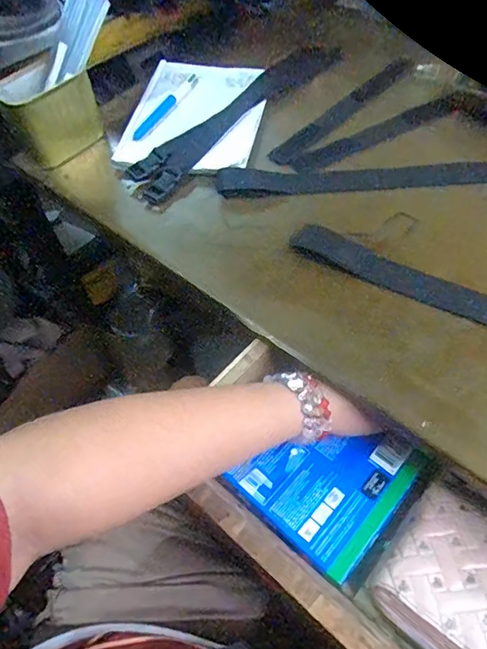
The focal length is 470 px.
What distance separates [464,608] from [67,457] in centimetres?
27.2

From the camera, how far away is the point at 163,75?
0.556 metres

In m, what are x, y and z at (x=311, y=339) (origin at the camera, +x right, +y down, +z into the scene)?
(0.057, 0.013, 0.386)

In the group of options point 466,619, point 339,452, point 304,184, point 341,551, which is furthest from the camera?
point 304,184

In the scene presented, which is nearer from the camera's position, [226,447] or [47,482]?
[47,482]

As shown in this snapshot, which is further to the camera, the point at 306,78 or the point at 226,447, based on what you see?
the point at 306,78

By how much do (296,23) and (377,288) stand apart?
0.390 m

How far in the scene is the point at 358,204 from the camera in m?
0.455

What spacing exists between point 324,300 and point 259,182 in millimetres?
151

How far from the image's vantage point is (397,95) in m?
0.549

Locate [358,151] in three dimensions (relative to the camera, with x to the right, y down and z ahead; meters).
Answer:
(0.122, -0.184, 0.495)

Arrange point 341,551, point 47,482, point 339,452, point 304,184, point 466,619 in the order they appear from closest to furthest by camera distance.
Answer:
point 47,482
point 466,619
point 341,551
point 339,452
point 304,184

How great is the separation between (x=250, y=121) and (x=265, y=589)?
46.8 centimetres

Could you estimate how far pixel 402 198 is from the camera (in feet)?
1.511

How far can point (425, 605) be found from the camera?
30.6cm

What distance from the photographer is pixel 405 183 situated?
47.3cm

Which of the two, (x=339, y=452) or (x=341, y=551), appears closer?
(x=341, y=551)

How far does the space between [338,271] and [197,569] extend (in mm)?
283

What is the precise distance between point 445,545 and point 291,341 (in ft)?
0.612

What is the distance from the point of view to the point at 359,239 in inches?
16.80

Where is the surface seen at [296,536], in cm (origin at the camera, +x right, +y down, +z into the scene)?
(4.1, 16.3, 35.7)

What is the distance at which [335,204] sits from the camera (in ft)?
1.488

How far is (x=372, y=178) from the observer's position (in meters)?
0.476
